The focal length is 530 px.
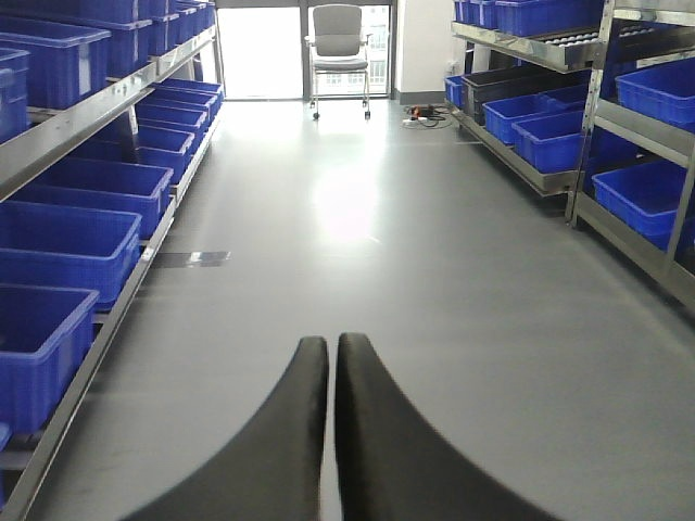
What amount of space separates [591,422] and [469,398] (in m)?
0.30

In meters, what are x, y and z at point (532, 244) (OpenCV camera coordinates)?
(0.843, 0.036, 2.292)

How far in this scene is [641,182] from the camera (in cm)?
218.9

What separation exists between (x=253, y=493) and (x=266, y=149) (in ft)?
12.49

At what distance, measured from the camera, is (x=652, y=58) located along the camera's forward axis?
88.28 inches

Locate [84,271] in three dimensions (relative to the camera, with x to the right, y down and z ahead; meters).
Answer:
(-0.661, 0.094, 1.425)

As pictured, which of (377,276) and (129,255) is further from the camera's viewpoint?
(377,276)

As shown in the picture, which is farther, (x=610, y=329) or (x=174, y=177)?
(x=174, y=177)

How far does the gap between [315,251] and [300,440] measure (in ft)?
7.31

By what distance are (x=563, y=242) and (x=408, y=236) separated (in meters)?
0.65

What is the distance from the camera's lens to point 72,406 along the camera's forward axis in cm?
116.4

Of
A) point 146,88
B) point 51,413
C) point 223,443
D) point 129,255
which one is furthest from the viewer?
point 146,88

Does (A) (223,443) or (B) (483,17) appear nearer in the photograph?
(A) (223,443)

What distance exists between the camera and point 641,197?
2195mm

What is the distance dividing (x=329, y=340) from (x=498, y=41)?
207.7cm

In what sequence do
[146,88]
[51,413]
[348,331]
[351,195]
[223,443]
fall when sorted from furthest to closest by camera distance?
1. [351,195]
2. [146,88]
3. [348,331]
4. [223,443]
5. [51,413]

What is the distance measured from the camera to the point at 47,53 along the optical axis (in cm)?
117.5

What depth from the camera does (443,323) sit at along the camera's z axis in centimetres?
178.9

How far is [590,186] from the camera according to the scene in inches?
92.50

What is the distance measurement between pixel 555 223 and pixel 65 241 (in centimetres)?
201.8

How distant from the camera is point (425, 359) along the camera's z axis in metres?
1.62

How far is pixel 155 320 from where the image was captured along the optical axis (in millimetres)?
1832

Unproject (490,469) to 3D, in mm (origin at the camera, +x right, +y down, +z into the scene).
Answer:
(362, 543, 1258)
